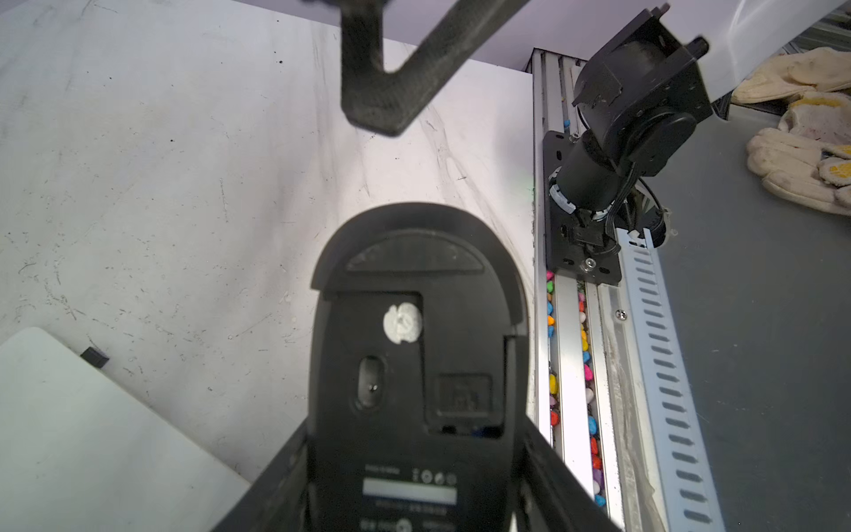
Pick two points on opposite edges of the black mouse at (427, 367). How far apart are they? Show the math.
Physical size ≈ 5.6 cm
Opposite edges: (311, 365), (527, 370)
Size in the image = √((527 − 311)² + (370 − 365)²) = 216 px
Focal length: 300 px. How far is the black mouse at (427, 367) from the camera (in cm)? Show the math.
Distance from the camera = focal length × physical size ÷ size in the image = 300 × 5.6 ÷ 216 = 7.8 cm
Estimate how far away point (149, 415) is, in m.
0.185
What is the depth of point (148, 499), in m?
0.166
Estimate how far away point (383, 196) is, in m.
0.311
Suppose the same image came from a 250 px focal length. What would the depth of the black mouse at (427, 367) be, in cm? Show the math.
Distance from the camera = focal length × physical size ÷ size in the image = 250 × 5.6 ÷ 216 = 6.5 cm
